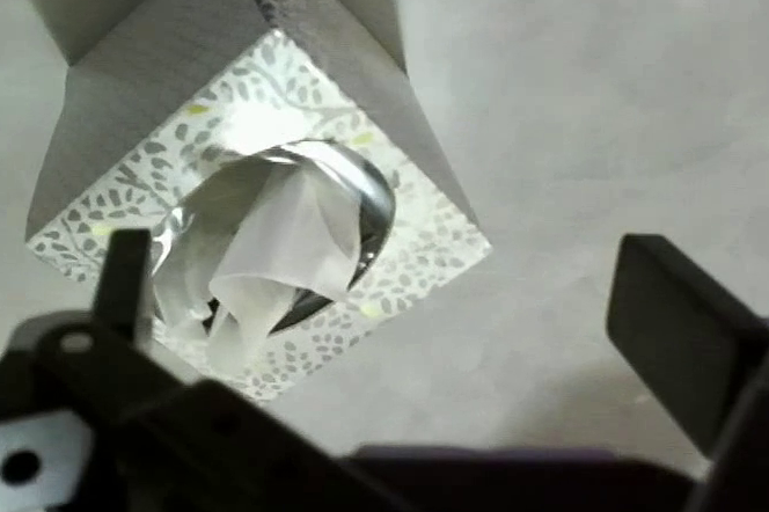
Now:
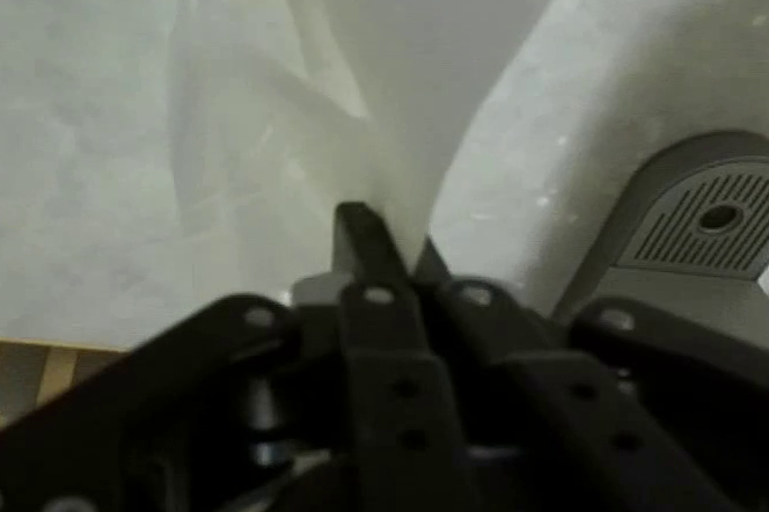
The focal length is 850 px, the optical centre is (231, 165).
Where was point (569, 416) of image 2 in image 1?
on the gripper
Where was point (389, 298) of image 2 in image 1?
on the gripper
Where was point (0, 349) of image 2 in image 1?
out of view
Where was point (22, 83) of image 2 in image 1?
out of view
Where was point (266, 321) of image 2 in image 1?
on the gripper
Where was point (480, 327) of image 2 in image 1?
on the gripper
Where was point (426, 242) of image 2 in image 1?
on the gripper
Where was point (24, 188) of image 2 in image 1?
out of view
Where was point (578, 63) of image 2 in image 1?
[470, 414]
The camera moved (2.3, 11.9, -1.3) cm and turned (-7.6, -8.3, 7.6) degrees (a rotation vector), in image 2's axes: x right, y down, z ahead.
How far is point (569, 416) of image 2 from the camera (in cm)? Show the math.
Same point in image 1: it moves with the camera, so can't triangulate
Estimated depth ≈ 9.3 cm
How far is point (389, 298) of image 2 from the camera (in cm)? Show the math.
Same point in image 1: it moves with the camera, so can't triangulate
Estimated depth ≈ 12.7 cm
